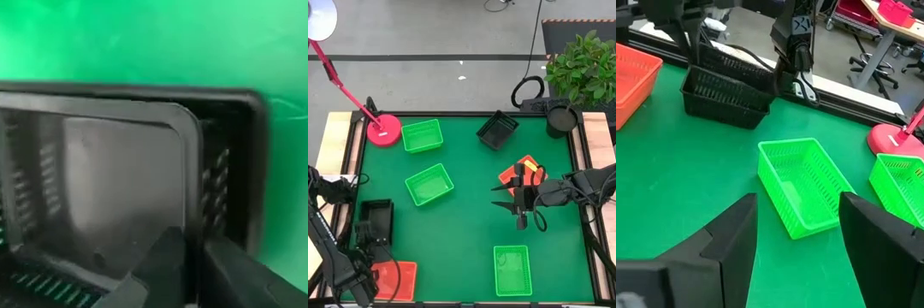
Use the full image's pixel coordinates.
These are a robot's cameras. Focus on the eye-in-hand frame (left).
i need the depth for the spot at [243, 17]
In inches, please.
7.4
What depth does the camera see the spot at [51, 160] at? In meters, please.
0.193
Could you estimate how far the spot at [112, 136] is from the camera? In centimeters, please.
17.2
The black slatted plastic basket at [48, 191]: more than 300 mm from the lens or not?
No
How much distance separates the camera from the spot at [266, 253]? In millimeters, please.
203
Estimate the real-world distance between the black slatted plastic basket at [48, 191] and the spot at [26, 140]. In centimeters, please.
2.8
